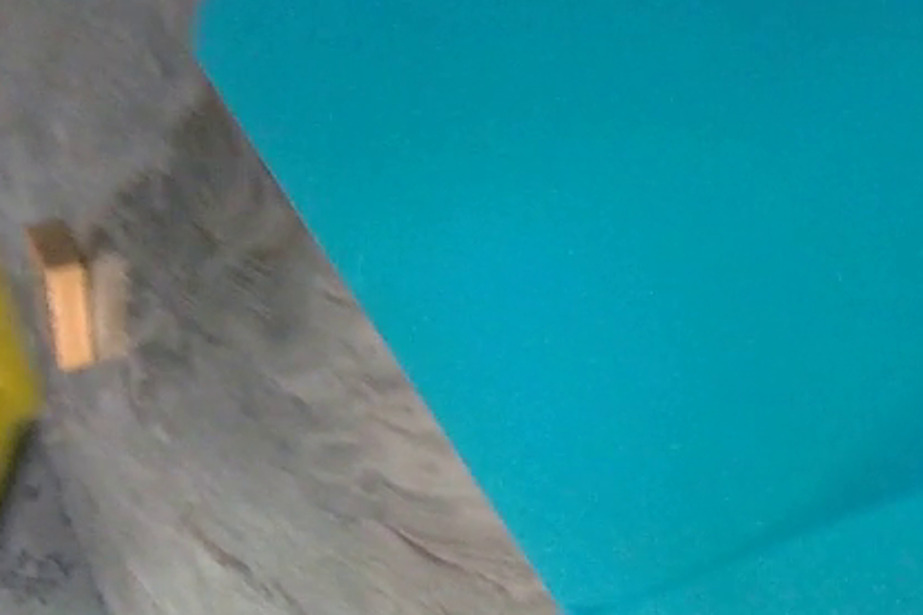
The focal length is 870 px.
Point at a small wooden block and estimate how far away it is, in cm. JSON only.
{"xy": [56, 251], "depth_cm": 34.2}
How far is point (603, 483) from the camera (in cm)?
13.2
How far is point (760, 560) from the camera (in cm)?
11.3
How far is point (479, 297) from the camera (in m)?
0.139
